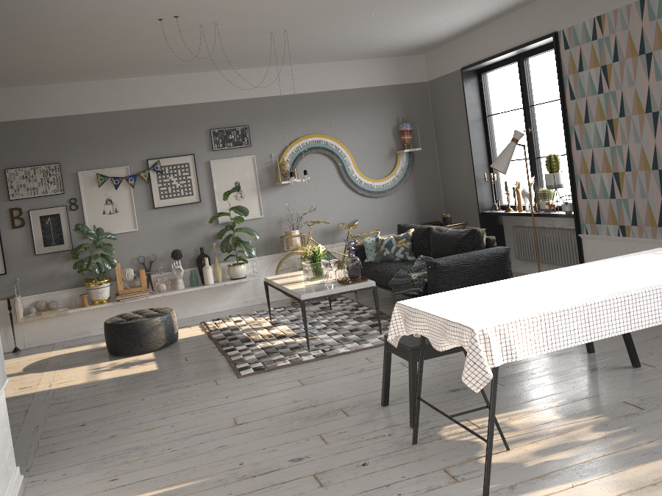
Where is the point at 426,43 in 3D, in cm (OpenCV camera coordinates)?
(122, -259, 811)

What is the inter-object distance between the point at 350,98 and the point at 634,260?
212 inches

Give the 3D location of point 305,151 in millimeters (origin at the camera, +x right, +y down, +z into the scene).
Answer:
(-331, -1268, 8430)

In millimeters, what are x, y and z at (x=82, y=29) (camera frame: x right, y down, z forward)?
(-2063, -1819, 5258)

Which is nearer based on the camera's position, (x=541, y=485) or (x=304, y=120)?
(x=541, y=485)

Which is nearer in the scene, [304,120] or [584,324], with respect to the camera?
[584,324]

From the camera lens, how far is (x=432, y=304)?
3433mm

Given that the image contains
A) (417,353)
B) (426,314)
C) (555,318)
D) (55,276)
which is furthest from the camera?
(55,276)

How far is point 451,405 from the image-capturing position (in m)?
4.15

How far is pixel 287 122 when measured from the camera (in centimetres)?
836

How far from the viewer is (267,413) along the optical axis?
4427mm

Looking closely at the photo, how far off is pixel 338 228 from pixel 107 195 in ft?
9.51

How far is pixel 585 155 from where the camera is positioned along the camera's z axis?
6.31m

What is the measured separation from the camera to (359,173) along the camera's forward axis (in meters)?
8.69

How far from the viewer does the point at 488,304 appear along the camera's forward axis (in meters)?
3.27

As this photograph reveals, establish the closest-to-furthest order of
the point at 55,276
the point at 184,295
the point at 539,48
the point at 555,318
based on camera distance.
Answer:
the point at 555,318 < the point at 539,48 < the point at 55,276 < the point at 184,295

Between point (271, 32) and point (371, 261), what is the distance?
3007mm

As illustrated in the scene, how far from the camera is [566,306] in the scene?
3.04m

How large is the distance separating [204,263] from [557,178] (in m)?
4.17

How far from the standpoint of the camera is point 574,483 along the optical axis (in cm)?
304

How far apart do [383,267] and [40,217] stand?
4014mm

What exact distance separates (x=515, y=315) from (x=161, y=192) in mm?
5790

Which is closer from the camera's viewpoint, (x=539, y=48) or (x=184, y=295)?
(x=539, y=48)
